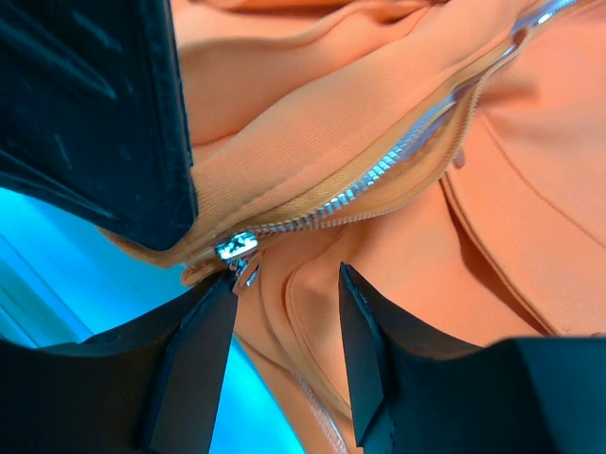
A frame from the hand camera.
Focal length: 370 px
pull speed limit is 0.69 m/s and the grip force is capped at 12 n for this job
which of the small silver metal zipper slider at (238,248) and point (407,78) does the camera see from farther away point (407,78)
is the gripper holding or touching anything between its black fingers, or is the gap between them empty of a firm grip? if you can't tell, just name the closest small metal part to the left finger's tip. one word slider
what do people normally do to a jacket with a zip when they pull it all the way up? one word close
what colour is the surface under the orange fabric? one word blue
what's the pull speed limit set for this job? the pull speed limit is 0.69 m/s.
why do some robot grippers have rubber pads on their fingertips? rubber pads add friction so things are less likely to slip out of the grip.
